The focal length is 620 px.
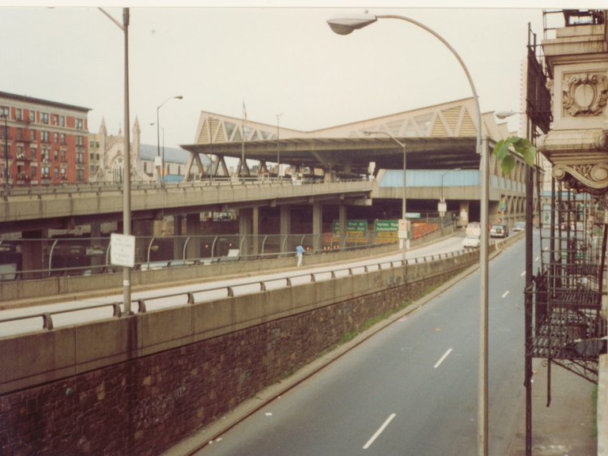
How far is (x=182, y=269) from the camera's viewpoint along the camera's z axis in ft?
89.8

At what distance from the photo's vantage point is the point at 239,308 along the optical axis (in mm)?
18967

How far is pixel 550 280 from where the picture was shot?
19083 millimetres

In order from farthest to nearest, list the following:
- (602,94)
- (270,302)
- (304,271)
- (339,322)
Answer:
(304,271) > (339,322) > (270,302) > (602,94)

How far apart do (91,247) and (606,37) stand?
18769 millimetres

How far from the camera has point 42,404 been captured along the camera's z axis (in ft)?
39.1

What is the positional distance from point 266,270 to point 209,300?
17855 mm

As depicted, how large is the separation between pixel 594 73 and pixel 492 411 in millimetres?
12314

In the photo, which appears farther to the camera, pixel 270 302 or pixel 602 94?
pixel 270 302

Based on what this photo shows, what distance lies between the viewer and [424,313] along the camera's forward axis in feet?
109

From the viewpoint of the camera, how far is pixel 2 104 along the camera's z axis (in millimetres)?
41768

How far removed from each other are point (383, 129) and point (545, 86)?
64995 mm

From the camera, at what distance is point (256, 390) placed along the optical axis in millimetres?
20296

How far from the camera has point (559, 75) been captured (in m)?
11.3

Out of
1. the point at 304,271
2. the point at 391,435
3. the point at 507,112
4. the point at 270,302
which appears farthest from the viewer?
the point at 304,271

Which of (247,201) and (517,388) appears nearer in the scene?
(517,388)

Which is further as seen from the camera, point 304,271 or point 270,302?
point 304,271

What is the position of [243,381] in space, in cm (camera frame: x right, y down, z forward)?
(-191, 481, 1950)

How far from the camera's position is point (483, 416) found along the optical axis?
11979 mm

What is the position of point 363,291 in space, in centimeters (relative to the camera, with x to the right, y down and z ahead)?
(281, 300, 2947)

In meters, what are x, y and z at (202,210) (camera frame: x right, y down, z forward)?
(-7.51, -1.29, 46.12)

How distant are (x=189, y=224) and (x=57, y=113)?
17.3 metres

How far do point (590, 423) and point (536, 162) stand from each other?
7873 millimetres
